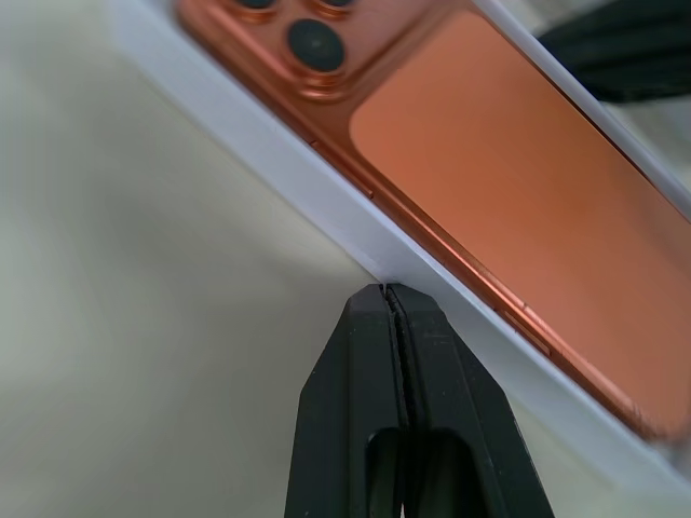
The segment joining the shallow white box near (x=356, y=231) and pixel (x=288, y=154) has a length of 22 mm.
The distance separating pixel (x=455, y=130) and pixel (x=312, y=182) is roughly 36 mm.
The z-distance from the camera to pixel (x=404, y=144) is 92 mm.
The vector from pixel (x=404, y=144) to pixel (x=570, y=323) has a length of 54 mm.
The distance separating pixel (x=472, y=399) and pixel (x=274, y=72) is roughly 70 mm.
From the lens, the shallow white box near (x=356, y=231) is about 94 mm away.
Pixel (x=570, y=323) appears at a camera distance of 93 mm.
